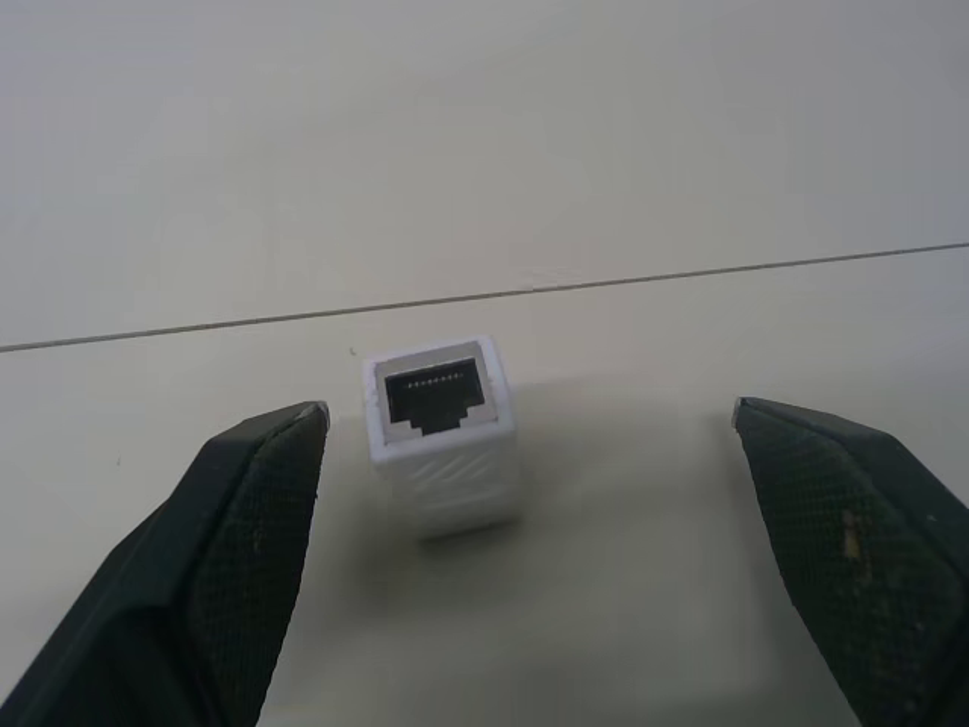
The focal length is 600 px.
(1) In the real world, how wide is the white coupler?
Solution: about 0.021 metres
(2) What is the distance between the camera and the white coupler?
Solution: about 0.087 metres
